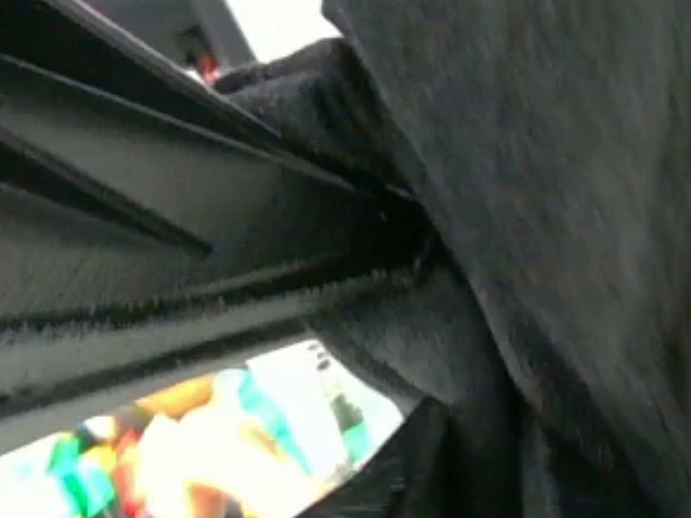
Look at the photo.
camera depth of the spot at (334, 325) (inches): 5.9
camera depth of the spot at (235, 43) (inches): 14.1
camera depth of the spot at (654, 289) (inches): 3.7
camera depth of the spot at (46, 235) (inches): 5.2
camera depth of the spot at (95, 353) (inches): 5.1
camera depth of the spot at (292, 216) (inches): 5.7
